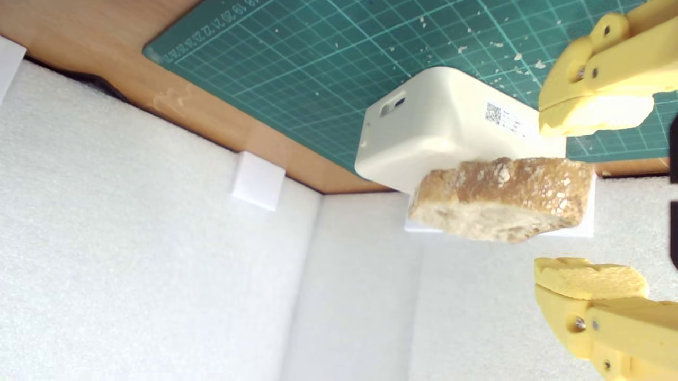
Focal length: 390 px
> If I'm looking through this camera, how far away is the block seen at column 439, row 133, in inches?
Roughly 10.6 in.
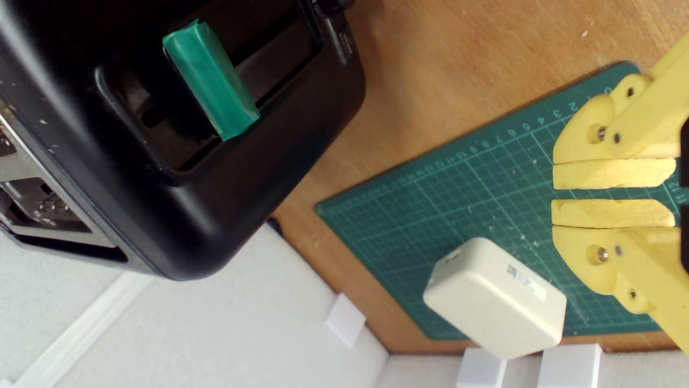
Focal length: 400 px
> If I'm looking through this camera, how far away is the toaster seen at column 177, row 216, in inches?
Roughly 10.0 in.
